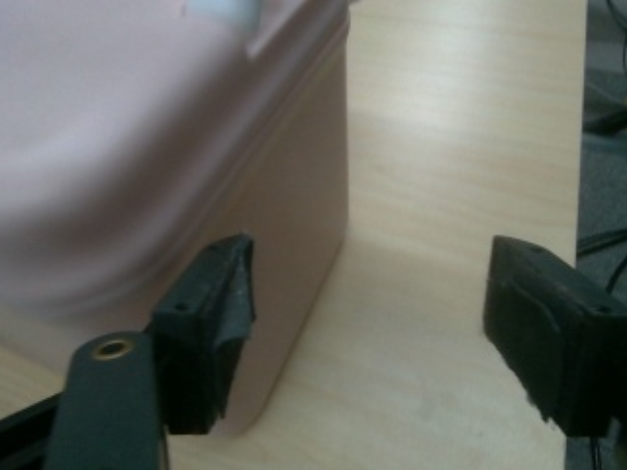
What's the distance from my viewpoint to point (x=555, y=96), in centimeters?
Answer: Close to 32 cm.
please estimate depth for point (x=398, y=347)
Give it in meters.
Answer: It's about 0.21 m away.
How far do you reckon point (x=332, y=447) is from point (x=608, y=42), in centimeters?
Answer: approx 183 cm
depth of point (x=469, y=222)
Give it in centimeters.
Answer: Looks like 25 cm.
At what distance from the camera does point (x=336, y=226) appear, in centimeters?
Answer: Depth: 23 cm.
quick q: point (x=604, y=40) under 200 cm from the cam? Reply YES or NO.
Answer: YES
